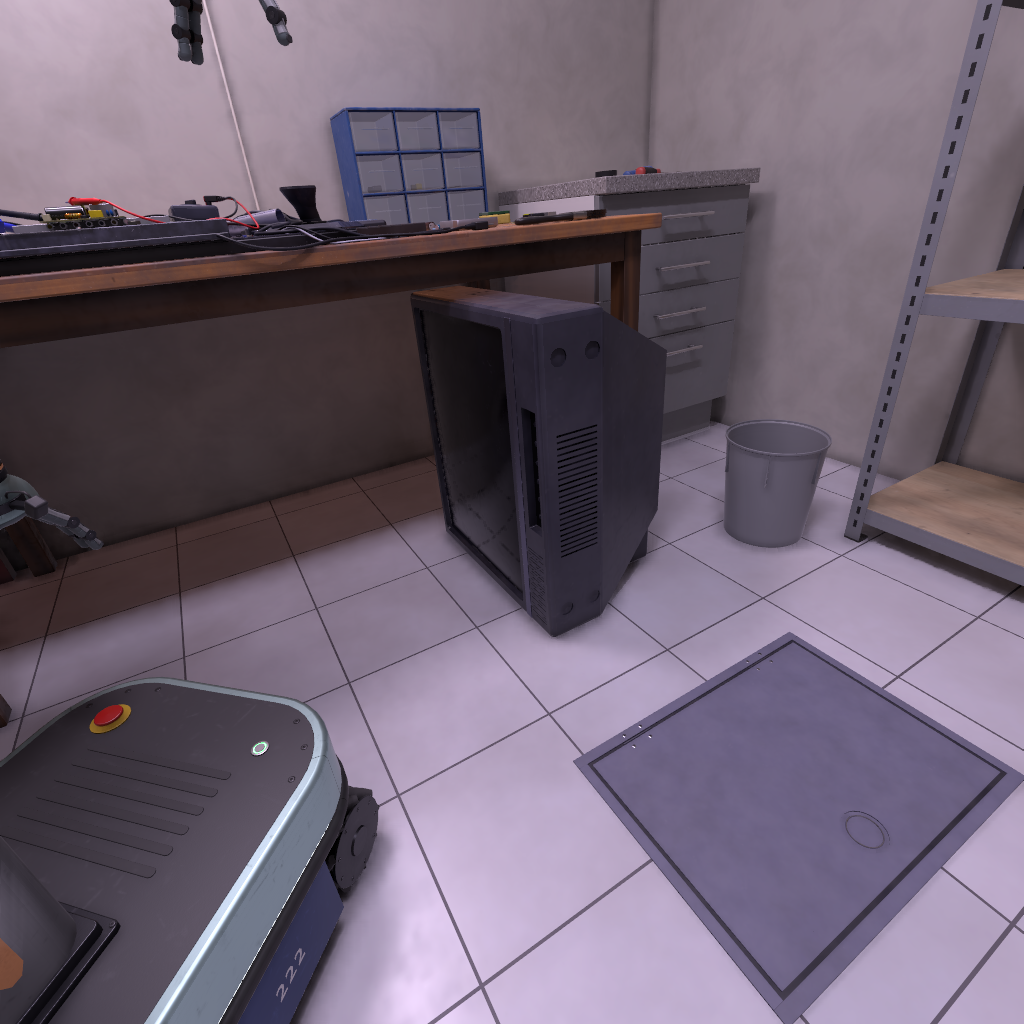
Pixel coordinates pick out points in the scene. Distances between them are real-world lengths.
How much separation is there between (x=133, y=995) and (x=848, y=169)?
7.068ft

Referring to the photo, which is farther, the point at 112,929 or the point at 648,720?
the point at 648,720

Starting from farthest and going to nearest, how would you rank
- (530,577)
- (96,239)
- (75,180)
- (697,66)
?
(697,66) → (75,180) → (530,577) → (96,239)

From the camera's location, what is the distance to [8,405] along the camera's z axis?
1.44 m

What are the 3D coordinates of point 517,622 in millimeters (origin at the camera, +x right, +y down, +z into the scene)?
(12, 248, 1225)

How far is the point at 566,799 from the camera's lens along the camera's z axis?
84.9 cm

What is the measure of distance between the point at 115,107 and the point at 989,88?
205.6 centimetres

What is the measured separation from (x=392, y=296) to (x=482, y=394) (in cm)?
94.9

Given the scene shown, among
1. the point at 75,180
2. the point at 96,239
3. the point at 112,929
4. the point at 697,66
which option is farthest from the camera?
the point at 697,66

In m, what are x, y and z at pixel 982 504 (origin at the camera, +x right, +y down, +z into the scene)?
(1.140, -0.018, 1.325)

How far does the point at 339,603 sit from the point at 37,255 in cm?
85.2

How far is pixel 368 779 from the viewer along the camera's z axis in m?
0.91

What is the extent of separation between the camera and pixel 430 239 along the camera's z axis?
98.5 centimetres

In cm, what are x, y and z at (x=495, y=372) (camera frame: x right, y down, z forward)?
(-3.1, -26.3, 103.2)

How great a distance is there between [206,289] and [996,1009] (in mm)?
1387

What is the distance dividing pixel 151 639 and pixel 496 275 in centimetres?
113.0

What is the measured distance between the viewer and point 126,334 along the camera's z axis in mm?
1513

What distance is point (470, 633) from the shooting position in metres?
1.20

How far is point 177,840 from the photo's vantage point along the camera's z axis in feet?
1.89

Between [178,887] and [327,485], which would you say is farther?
[327,485]

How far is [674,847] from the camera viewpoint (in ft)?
2.53

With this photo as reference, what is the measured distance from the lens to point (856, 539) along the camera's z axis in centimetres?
139.6

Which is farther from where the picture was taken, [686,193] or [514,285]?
[514,285]
